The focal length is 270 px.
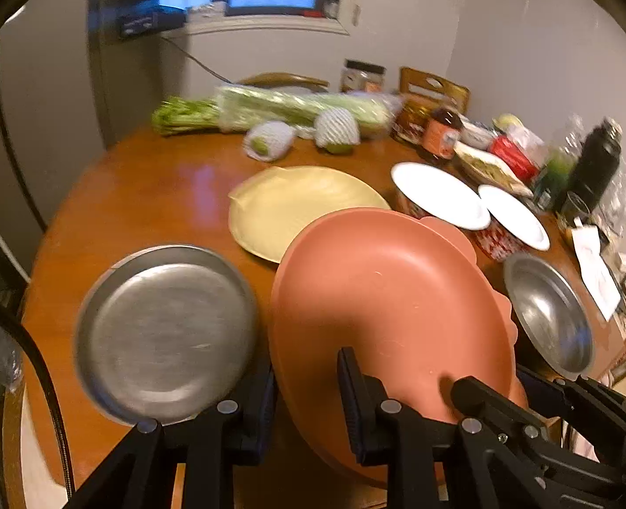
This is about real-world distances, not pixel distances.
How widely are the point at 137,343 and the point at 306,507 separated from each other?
0.504ft

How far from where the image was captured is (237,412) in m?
0.068

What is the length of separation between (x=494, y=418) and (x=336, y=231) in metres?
0.131

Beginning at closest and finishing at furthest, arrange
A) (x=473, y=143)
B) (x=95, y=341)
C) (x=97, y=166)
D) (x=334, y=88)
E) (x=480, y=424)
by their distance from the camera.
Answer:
(x=480, y=424) < (x=95, y=341) < (x=97, y=166) < (x=473, y=143) < (x=334, y=88)

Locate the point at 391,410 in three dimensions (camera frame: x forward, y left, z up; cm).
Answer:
(6.8, -2.4, -4.5)

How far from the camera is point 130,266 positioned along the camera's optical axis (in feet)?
0.591

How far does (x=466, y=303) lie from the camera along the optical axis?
0.149m

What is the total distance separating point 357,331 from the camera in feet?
0.464

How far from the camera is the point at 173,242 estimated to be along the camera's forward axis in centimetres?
22.7

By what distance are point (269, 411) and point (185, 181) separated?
0.985ft

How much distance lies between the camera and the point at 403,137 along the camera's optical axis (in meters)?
0.463

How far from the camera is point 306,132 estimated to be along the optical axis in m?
0.408

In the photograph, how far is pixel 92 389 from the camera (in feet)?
0.368

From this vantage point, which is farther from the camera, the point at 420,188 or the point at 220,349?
the point at 420,188

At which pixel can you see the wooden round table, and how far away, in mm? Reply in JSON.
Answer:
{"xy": [146, 189], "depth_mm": 285}

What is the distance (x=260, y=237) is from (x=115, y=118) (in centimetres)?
88.8

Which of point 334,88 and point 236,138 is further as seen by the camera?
point 334,88

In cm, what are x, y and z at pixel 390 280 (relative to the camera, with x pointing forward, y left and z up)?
(16.1, -4.8, -1.6)
